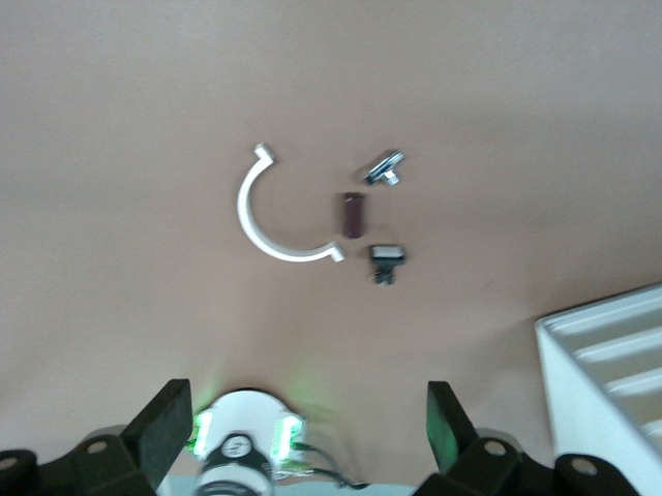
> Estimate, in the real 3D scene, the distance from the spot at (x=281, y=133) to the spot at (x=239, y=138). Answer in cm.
5.7 cm
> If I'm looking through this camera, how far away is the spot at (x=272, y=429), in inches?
27.5 in
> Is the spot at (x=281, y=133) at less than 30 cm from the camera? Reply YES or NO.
NO
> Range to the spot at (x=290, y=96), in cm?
51.3 cm
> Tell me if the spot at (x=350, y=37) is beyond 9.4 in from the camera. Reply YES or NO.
YES
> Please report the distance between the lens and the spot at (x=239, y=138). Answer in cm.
53.5 cm
